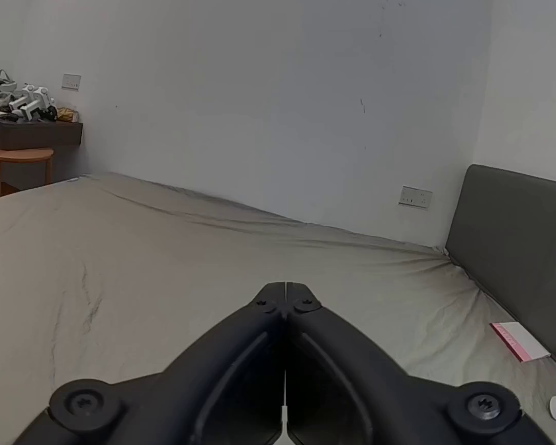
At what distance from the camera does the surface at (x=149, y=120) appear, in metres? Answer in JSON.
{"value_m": 1.44}
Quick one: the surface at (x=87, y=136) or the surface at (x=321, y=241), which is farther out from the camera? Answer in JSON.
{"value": "surface at (x=87, y=136)"}
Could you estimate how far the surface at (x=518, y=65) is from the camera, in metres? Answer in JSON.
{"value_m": 0.91}
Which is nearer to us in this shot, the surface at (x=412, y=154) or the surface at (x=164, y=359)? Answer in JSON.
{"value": "surface at (x=164, y=359)"}
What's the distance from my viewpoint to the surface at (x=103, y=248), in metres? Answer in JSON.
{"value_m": 0.80}
